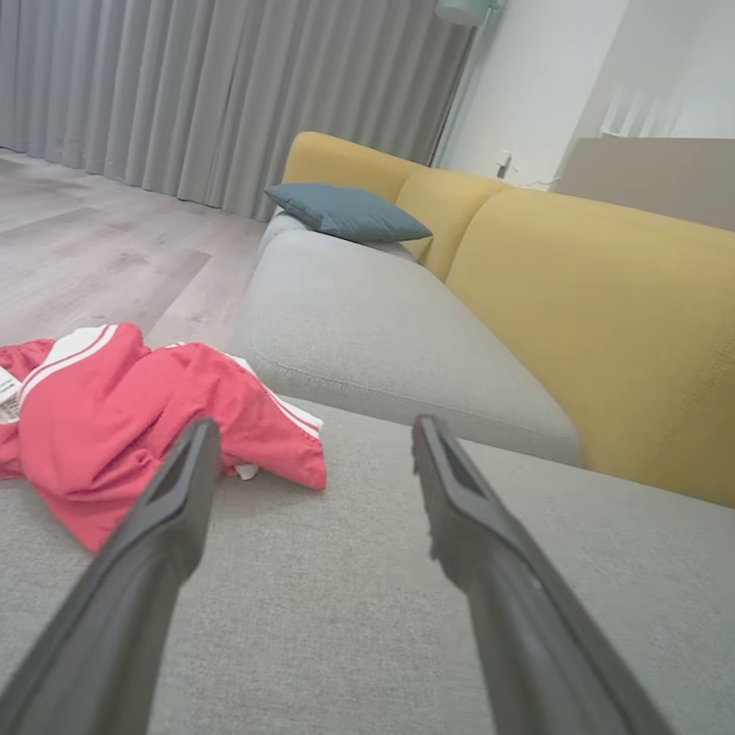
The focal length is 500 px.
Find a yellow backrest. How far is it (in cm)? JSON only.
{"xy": [707, 343], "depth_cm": 64.6}
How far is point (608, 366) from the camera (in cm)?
79.7
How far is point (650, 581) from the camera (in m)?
0.376
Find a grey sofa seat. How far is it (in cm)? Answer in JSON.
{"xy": [358, 338], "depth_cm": 76.4}
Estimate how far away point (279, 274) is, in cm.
103.0
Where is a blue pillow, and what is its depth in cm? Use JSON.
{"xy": [345, 212], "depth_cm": 167.9}
